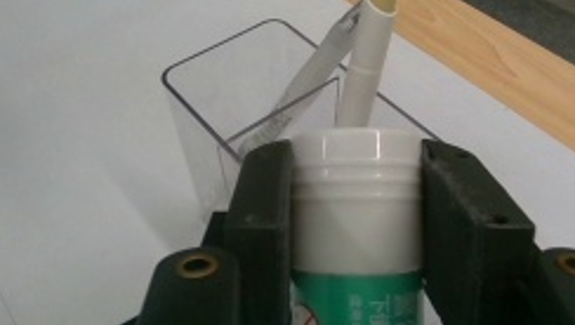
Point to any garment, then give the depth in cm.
no garment visible
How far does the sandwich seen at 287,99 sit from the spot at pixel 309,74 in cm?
sandwich not found
